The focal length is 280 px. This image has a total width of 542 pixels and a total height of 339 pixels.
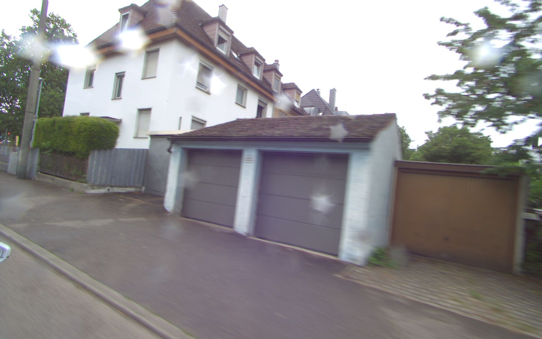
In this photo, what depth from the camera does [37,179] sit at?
36.3 ft

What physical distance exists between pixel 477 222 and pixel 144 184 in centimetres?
1097

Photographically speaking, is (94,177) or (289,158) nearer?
(289,158)

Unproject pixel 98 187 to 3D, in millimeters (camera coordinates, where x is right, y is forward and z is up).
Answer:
(-5858, 9410, -328)

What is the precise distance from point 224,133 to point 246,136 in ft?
3.64

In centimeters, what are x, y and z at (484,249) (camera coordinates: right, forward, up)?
(543, 713, -177)

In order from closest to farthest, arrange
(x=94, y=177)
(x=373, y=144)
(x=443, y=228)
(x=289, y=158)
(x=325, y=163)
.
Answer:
1. (x=373, y=144)
2. (x=325, y=163)
3. (x=289, y=158)
4. (x=443, y=228)
5. (x=94, y=177)

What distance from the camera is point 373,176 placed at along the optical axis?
19.5 ft

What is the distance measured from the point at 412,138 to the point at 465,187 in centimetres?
2665

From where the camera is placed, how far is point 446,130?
16807mm

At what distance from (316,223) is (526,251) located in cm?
514

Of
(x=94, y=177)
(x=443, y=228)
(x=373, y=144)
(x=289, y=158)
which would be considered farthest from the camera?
(x=94, y=177)

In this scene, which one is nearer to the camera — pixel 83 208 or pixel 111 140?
pixel 83 208

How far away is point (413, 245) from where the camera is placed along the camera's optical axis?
792 centimetres

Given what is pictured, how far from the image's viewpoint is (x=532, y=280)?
6329 mm

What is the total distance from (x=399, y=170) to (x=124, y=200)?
8563 millimetres

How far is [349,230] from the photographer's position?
566 cm

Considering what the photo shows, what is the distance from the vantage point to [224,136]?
308 inches

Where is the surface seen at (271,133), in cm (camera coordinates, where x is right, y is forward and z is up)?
(-1, 730, 109)

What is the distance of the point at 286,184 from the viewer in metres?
6.87

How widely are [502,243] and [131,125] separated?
49.9ft

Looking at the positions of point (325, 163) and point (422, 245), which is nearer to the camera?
point (325, 163)

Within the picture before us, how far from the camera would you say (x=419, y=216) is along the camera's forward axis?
26.0 ft
